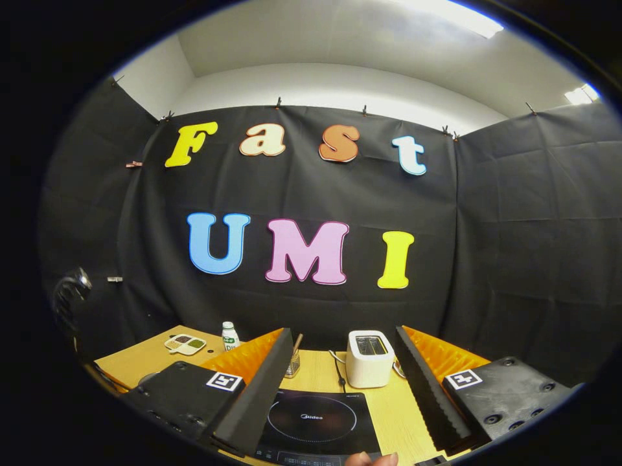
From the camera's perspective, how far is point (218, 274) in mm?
936

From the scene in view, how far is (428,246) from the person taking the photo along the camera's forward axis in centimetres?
94.5

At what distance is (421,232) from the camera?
3.129 ft

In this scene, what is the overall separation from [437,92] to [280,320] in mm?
2706

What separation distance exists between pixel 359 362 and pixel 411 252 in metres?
0.680

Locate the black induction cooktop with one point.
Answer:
(316, 424)

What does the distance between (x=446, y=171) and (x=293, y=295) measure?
3.841 ft

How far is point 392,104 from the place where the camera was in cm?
134.4

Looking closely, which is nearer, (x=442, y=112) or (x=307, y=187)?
(x=307, y=187)

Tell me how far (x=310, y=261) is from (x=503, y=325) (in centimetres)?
99.0

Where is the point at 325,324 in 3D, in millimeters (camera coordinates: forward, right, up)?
(907, 56, -495)

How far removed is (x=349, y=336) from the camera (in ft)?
2.030

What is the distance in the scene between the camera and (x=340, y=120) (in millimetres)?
1064

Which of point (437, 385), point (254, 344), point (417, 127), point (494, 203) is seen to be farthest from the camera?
point (417, 127)

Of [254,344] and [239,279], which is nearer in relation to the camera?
[254,344]

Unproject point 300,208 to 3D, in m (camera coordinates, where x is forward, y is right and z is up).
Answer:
(0.976, -0.052, 0.129)

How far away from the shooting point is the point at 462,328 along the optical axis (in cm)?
75.3

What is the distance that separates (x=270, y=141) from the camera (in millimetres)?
1032
